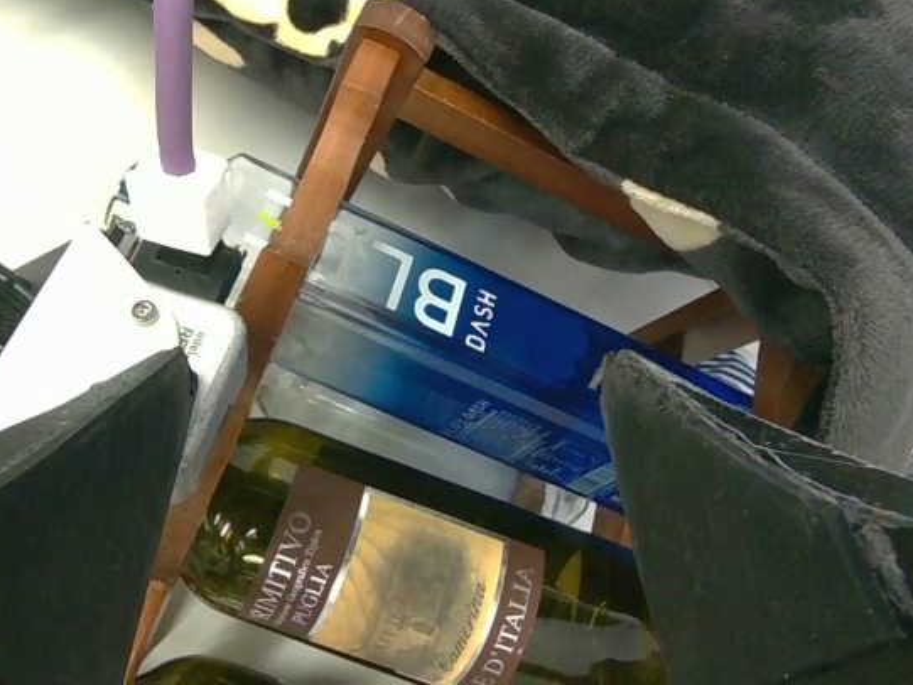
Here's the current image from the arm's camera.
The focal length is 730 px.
Input: What's the approach distance from the fingertips to the black blanket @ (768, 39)?
[A] 129 millimetres
[B] 228 millimetres
[C] 404 millimetres
Output: [A] 129 millimetres
Input: Relative to my gripper, is the black blanket on the left or the right?
[A] left
[B] right
Output: [B] right
